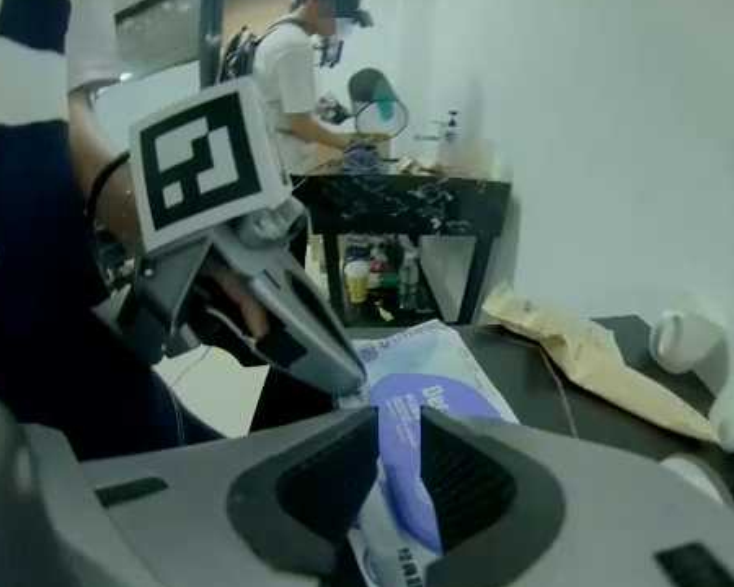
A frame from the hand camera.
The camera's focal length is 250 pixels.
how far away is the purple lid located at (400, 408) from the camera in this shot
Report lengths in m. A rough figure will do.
0.14 meters

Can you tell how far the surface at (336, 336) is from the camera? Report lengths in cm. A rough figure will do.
18 centimeters

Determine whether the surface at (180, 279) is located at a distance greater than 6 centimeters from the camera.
Yep

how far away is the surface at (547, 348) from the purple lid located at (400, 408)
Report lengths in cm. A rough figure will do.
16 centimeters

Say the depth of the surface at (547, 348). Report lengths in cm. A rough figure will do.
19 centimeters

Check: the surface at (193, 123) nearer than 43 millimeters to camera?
Nope

